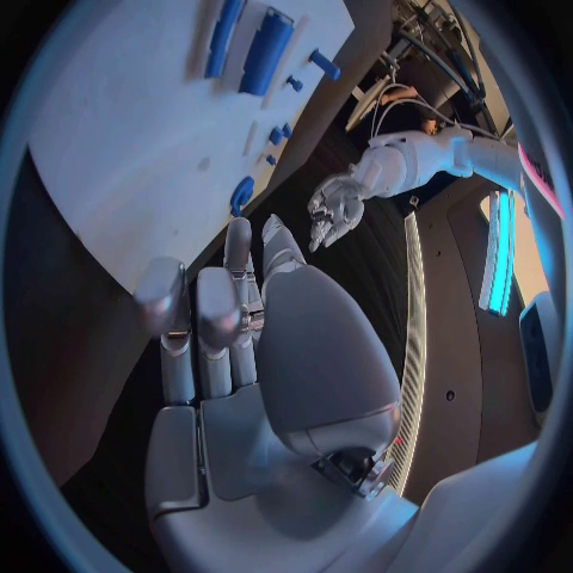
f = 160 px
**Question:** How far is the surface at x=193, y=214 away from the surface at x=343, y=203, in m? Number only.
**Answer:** 0.297

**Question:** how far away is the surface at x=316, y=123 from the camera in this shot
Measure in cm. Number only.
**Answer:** 42.0

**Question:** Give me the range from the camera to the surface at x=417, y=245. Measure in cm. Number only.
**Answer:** 213.3

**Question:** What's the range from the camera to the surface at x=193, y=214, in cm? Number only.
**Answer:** 19.9

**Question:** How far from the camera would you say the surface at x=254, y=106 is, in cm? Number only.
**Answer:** 14.5

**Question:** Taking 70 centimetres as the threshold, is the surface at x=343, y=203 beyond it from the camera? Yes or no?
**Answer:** no

